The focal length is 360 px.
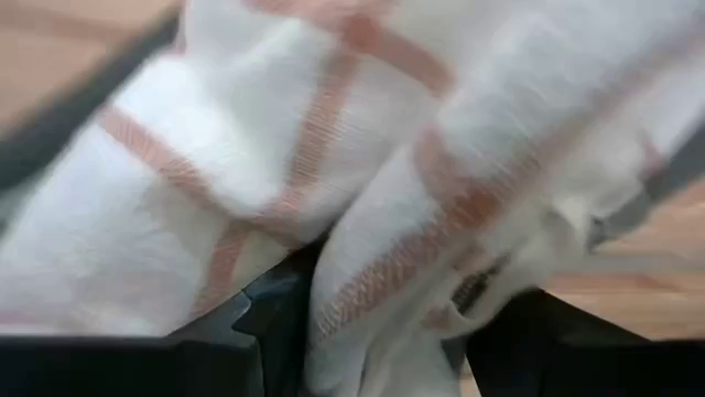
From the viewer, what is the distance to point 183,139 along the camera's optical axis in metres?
0.10

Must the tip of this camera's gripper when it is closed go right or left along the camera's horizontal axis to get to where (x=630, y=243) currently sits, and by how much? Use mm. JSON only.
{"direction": "right", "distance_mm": 135}

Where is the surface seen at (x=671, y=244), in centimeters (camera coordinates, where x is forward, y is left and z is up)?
(19.5, -17.4, -2.4)

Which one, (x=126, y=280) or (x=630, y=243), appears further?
(x=630, y=243)

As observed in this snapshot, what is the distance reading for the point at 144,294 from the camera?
0.11 metres

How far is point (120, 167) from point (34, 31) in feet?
0.25

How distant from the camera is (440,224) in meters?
0.07

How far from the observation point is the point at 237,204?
0.332 ft

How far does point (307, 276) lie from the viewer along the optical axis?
0.279 feet

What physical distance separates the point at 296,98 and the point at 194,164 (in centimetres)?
3.5

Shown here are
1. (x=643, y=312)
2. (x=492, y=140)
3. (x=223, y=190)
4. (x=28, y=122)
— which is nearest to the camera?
(x=492, y=140)

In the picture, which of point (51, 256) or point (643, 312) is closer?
point (51, 256)

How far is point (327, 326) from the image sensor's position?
0.08 m

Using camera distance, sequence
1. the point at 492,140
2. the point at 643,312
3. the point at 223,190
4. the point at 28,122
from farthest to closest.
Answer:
1. the point at 643,312
2. the point at 28,122
3. the point at 223,190
4. the point at 492,140

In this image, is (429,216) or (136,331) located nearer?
(429,216)

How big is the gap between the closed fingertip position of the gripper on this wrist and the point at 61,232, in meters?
0.10

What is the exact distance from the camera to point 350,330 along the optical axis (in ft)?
0.26

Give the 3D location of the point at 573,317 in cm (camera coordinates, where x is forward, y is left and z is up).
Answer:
(6.5, -4.1, -2.1)

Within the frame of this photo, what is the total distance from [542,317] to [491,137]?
0.115 ft

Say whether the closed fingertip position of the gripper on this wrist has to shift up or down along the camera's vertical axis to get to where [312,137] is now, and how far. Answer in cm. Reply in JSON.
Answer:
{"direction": "up", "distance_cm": 3.6}

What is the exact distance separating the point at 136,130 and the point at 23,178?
2.17 inches

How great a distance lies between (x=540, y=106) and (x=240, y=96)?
0.08 metres

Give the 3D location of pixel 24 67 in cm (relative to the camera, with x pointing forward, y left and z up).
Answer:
(12.9, 11.8, 4.8)

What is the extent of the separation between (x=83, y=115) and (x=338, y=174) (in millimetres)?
102

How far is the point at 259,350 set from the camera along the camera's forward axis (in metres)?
0.06

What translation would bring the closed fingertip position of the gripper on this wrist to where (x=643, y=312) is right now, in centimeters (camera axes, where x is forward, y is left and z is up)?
(7.2, -13.8, -3.9)

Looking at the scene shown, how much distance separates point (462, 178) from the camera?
0.239 feet
